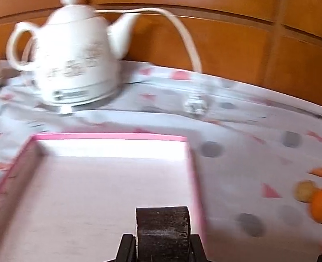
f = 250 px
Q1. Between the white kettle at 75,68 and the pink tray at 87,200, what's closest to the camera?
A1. The pink tray

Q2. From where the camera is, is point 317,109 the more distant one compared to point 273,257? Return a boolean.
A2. True

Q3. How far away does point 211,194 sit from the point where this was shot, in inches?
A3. Around 9.7 inches

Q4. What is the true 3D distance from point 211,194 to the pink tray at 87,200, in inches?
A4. Around 4.9 inches

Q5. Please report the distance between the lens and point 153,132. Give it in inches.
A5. Around 13.4 inches

